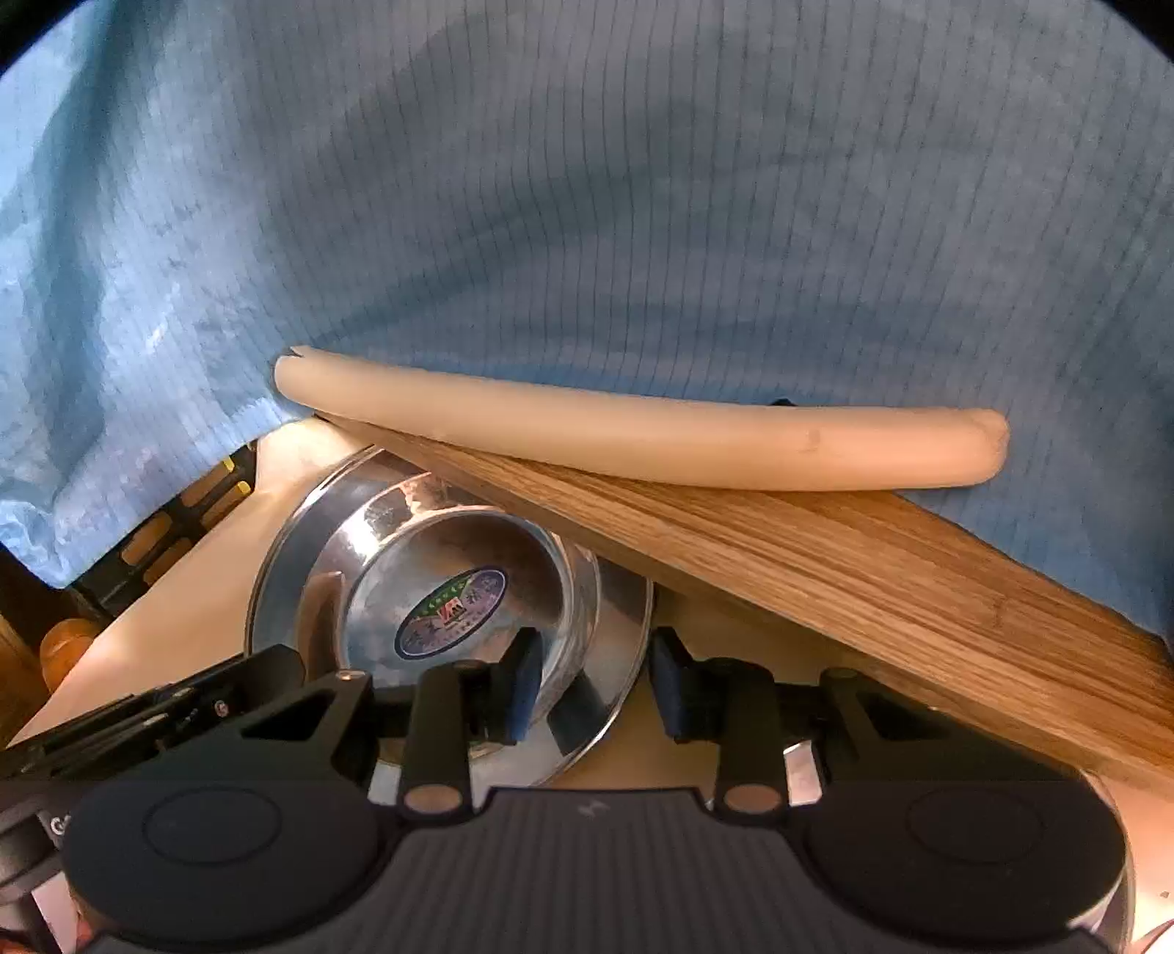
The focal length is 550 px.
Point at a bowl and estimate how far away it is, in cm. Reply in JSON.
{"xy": [454, 558], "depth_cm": 21.1}
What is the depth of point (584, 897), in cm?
4.2
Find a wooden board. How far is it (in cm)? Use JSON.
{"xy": [880, 564], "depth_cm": 11.6}
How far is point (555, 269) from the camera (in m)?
0.154
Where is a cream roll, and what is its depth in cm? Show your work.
Pixel: (624, 432)
Opposite edges: (634, 480), (642, 396)
Apparent size = √((642 - 634)² + (480 - 396)²) = 84 px
True size ≈ 2.1 cm
Distance from the camera = focal length × true size / apparent size = 550 × 2.1 / 84 = 13.8 cm
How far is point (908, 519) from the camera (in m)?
0.122
